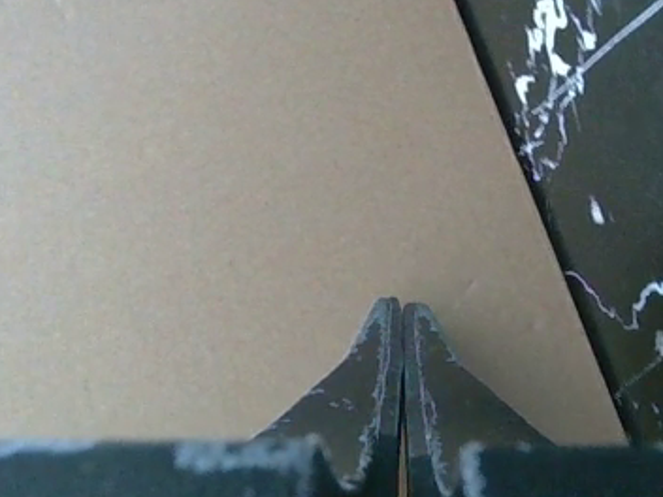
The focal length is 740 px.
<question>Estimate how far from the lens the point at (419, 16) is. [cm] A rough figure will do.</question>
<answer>17 cm</answer>
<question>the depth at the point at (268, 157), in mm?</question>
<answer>160 mm</answer>
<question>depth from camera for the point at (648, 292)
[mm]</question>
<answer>118 mm</answer>
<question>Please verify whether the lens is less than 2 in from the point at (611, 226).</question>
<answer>no</answer>
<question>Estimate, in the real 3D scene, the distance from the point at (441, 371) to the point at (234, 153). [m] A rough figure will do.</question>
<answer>0.08 m</answer>
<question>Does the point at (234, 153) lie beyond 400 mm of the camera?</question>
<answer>no</answer>
